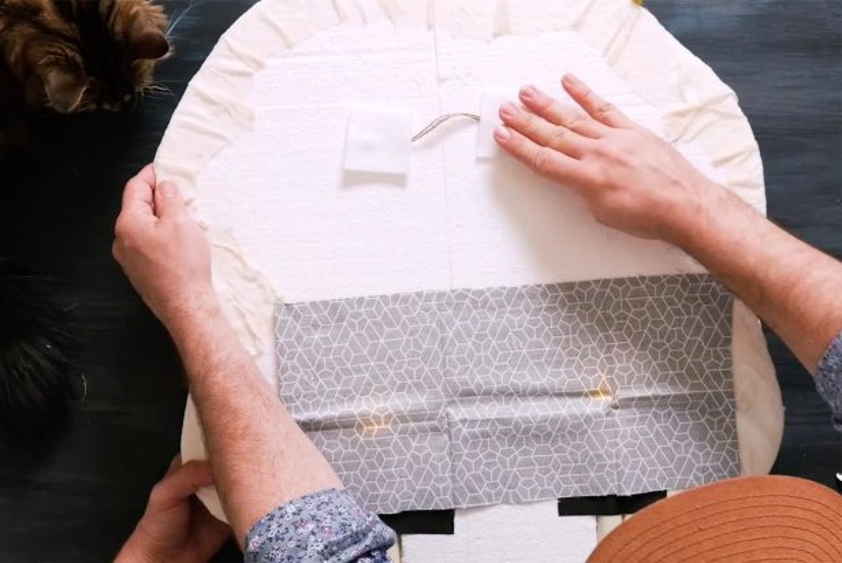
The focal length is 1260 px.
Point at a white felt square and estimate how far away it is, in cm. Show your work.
Pixel: (379, 141)
Edges: (345, 166), (412, 116)
Size in the image = √((412 − 345)² + (166 − 116)²) = 84 px
True size ≈ 7.0 cm
Depth = focal length × true size / size in the image = 1260 × 7.0 / 84 = 105.0 cm
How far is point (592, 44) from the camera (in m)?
1.080
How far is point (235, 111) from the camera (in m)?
1.068
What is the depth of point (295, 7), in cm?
108.5
